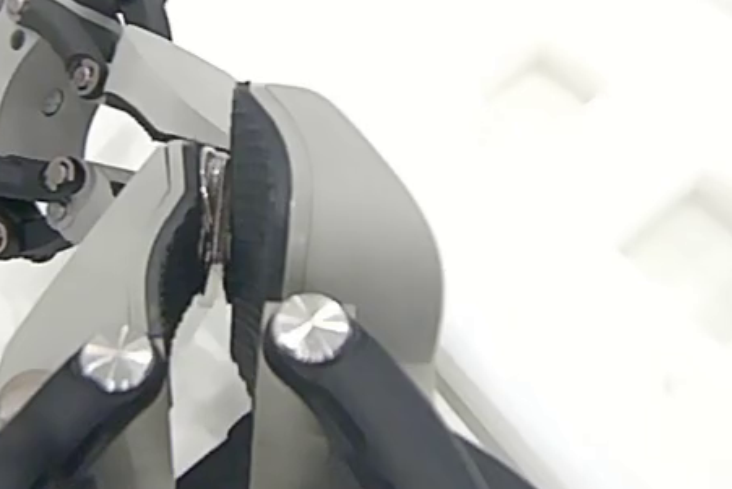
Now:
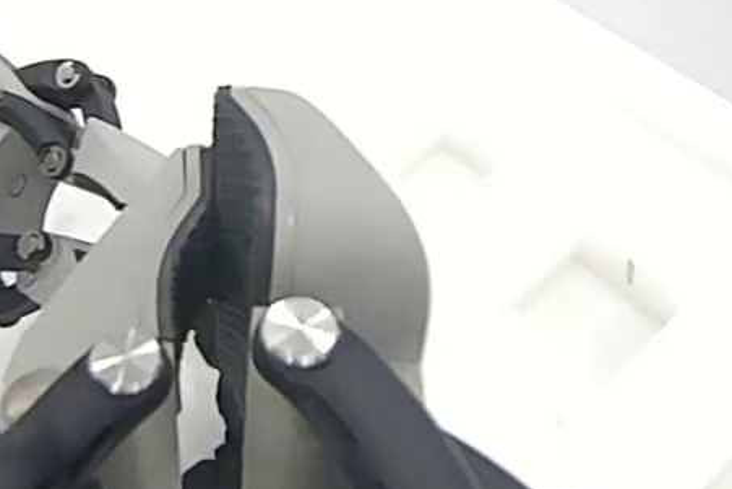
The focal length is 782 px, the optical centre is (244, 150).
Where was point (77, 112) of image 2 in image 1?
[118, 18]
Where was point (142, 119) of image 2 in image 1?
[197, 30]
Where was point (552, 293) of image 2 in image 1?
[663, 236]
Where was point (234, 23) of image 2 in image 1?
out of view
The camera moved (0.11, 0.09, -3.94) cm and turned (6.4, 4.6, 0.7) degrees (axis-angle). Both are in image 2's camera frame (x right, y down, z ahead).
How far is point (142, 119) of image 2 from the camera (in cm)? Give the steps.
Same point in image 1: (197, 30)
Lens distortion: small
Corrected for the turn = (197, 30) rotated by (-6.4, -4.6, -0.7) degrees = (133, 119)
Parallax in x = 133 - 142 = -9 px, too small to triangulate
Depth by eye: about 46.7 cm
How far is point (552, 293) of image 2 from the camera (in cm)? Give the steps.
Same point in image 1: (663, 236)
Lens distortion: too large to triangulate
Depth by eye: about 32.1 cm
